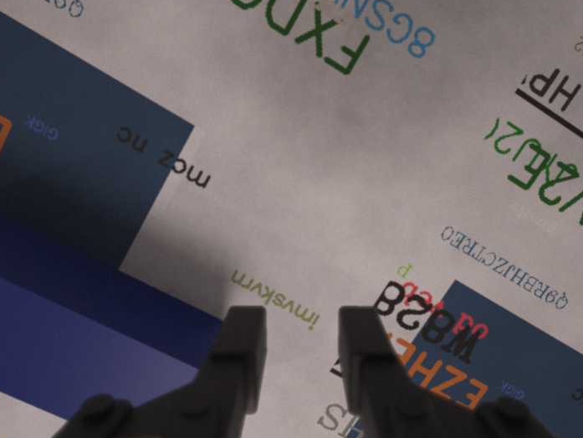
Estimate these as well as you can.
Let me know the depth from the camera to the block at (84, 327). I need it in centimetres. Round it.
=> Approximately 13 cm
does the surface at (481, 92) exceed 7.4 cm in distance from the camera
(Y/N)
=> Y
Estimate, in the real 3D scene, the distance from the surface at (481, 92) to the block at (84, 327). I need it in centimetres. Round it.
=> Approximately 17 cm
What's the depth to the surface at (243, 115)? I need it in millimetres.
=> Approximately 158 mm
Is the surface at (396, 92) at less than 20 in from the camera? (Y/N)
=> Y
